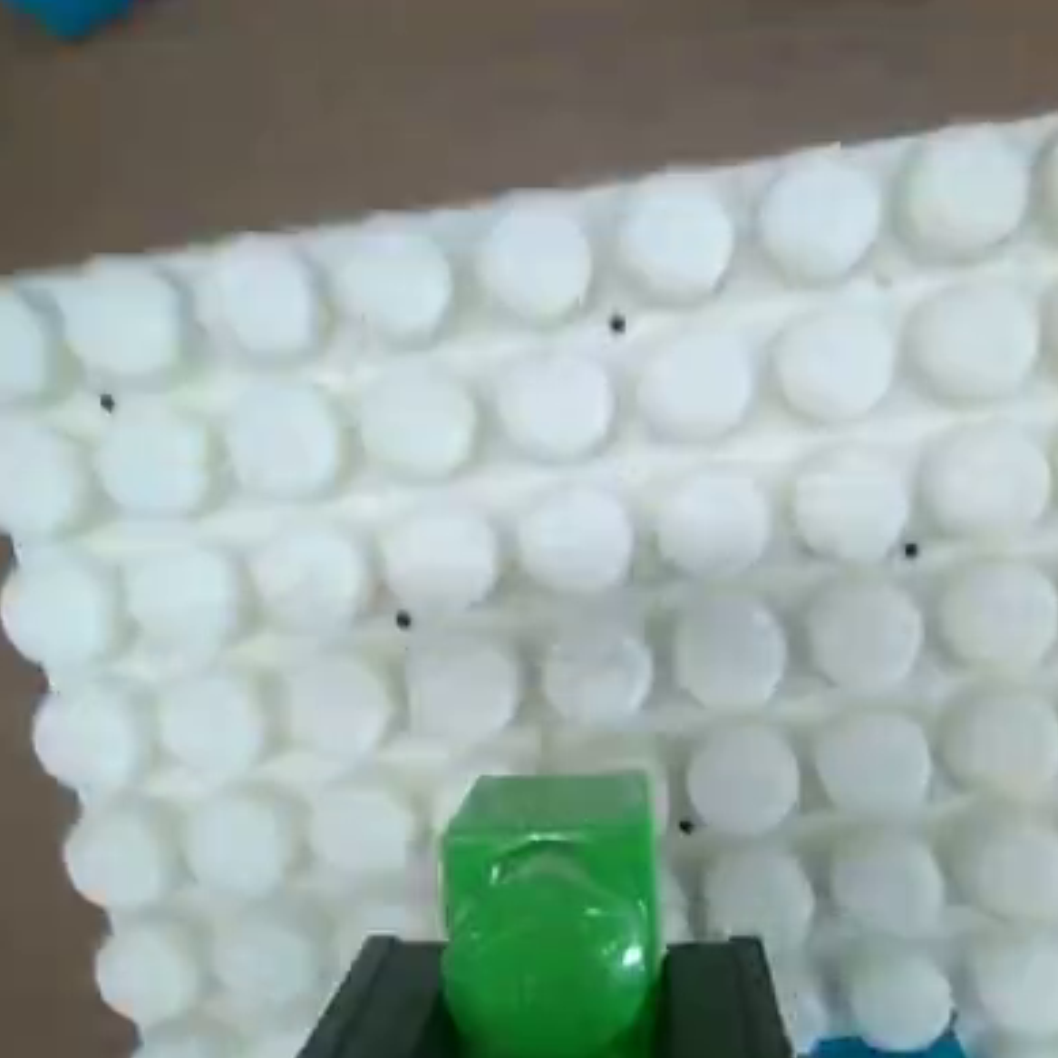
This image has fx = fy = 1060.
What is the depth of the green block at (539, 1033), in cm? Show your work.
True size ≈ 2.2 cm
Edge pixels: (462, 1036), (647, 1029)
Size in pixels = sqrt((647 - 462)^2 + (1036 - 1029)^2) = 185 px
Depth = focal length * true size / size in pixels = 1060 * 2.2 / 185 = 12.6 cm
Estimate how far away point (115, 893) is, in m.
0.265
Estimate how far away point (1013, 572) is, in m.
0.240
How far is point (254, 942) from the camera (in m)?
0.268
